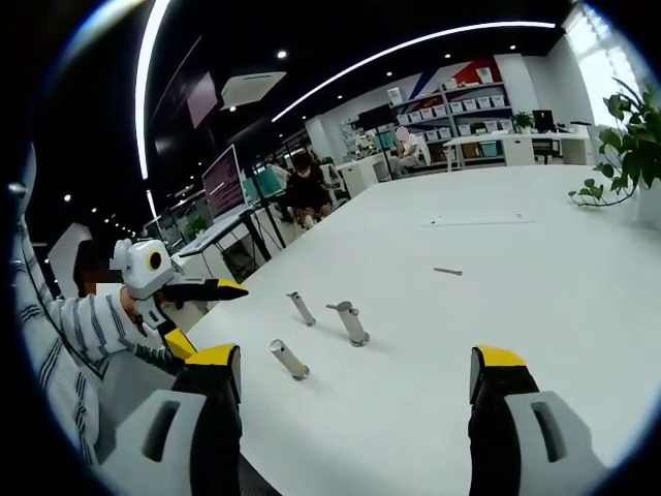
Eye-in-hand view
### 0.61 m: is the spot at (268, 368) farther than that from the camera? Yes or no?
No.

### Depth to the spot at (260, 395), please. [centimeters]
The depth is 24 cm.

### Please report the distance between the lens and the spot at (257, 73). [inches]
Somewhere near 78 in.

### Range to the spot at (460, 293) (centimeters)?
Maybe 28 cm.

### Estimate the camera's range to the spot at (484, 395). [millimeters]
86 mm from the camera.

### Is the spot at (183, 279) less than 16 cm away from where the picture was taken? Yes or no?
No.

